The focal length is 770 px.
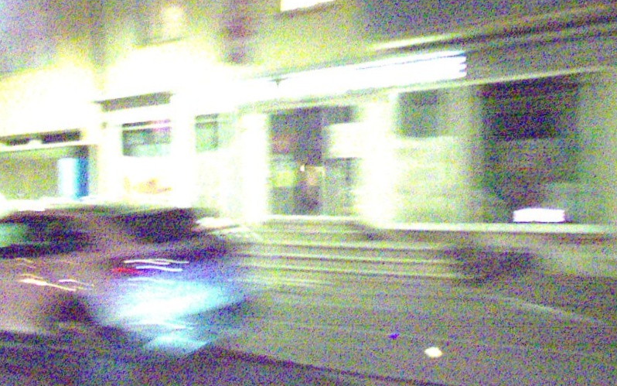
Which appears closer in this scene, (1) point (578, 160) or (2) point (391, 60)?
(1) point (578, 160)

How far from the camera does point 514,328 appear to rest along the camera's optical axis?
7768 mm

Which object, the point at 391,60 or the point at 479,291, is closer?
the point at 479,291

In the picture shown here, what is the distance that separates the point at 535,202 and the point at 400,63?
10.2 feet

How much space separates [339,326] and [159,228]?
274 centimetres

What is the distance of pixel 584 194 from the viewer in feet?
39.1

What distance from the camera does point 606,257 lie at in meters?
11.6

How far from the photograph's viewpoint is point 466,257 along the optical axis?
11711 millimetres

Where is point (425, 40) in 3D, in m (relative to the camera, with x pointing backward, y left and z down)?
(-12.64, -1.84, -2.36)

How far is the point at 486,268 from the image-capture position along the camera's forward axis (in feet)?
38.2

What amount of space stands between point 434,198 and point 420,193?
0.27 m

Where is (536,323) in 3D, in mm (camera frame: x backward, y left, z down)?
(-8014, -2278, 1283)

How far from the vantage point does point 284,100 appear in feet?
48.9

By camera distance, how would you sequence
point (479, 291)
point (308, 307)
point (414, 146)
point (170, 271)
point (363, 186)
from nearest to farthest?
point (170, 271) → point (308, 307) → point (479, 291) → point (414, 146) → point (363, 186)

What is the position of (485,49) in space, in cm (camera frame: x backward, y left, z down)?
(-1234, -272, -216)

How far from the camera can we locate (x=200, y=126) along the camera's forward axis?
53.1 ft

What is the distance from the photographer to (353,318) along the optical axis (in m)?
8.77

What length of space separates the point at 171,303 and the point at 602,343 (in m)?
3.82

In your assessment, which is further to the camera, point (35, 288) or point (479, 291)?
point (479, 291)

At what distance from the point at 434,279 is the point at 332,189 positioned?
3519mm

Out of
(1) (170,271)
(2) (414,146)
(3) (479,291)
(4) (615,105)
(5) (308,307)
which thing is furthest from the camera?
(2) (414,146)

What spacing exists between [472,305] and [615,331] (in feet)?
6.76

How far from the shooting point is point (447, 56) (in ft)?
41.6
